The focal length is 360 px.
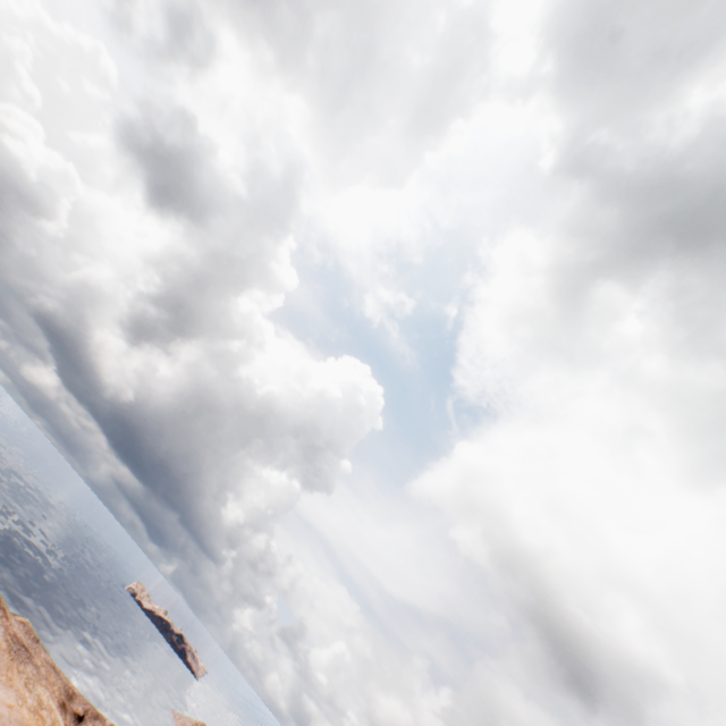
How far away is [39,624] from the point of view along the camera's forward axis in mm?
62188

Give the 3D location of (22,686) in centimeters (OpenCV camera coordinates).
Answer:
(-2380, 2261, 2534)

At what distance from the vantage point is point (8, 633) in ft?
87.3

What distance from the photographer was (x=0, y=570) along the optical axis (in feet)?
209

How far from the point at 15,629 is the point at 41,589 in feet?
208

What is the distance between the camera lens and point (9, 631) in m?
27.0

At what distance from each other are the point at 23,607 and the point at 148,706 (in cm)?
3922

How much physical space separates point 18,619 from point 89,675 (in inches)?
2016

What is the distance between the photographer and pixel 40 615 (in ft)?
213

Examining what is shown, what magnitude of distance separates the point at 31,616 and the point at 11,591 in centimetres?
538

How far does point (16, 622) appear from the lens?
30.3 m

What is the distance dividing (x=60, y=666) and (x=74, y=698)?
119 ft

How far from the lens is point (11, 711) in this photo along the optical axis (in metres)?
22.5

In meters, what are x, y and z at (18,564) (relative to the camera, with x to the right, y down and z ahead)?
(-68.29, 39.94, 72.00)

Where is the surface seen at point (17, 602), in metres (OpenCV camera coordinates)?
(-57.84, 40.17, 60.78)

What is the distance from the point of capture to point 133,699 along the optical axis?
74750 mm

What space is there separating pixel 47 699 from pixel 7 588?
5103 centimetres

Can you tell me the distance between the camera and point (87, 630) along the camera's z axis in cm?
7944
